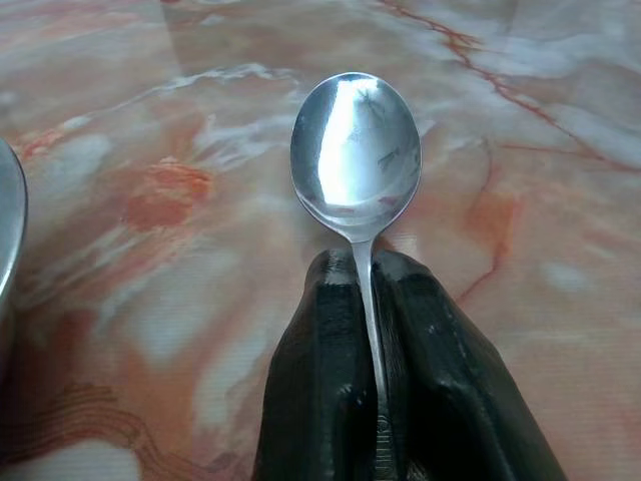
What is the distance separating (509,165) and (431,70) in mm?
89

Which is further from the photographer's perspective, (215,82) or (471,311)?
(215,82)

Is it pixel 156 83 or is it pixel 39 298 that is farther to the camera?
pixel 156 83

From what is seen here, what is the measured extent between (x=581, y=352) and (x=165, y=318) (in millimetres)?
114

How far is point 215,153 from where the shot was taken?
0.572ft

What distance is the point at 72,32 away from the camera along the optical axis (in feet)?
0.968

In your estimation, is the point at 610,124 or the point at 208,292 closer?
the point at 208,292

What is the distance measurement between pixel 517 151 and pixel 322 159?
0.089 m

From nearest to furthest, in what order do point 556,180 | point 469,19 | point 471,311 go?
point 471,311 → point 556,180 → point 469,19

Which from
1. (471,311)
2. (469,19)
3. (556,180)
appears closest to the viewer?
(471,311)

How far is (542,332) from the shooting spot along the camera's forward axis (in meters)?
0.108

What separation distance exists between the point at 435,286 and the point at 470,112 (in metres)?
0.133

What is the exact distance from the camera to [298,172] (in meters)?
0.129

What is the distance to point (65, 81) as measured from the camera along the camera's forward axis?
236 mm

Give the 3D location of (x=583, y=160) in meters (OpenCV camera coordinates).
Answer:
(0.104, -0.030, 0.157)

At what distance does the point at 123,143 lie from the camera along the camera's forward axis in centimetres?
18.4

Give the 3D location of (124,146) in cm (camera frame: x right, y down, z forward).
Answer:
(-8.9, -4.1, 18.2)

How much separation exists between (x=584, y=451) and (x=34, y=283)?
0.159m

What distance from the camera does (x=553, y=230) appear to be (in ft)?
0.435

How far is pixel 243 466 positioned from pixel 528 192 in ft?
0.420

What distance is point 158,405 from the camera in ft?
0.329

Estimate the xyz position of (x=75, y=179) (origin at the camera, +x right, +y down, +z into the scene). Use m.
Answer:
(-0.102, -0.024, 0.167)

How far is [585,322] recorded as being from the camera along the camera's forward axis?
109 mm
